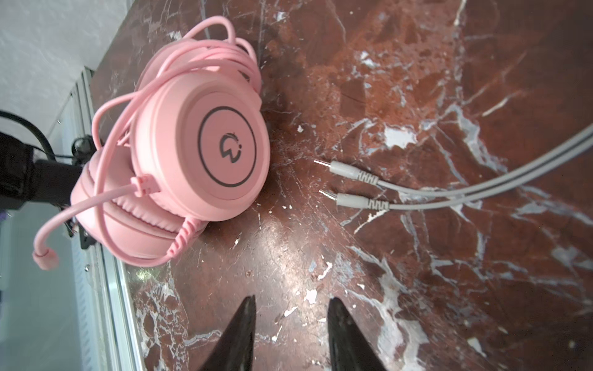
Direction to move the gripper sideways, away from the pink headphones: right.
camera-frame move from the pink headphones at pixel [178, 170] to the black-ringed W-like emblem at pixel [225, 152]: 0.7 inches to the right, 0.5 inches up and 1.1 inches forward
